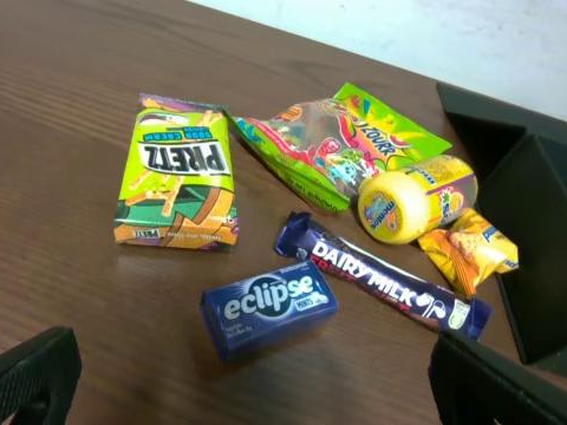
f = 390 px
Camera view: the small yellow packet left or right of the gripper?
=> right
How far should the end effector advance along its axis to be level with the small yellow packet, in centimeters? Leave out the unit.
=> 16.5
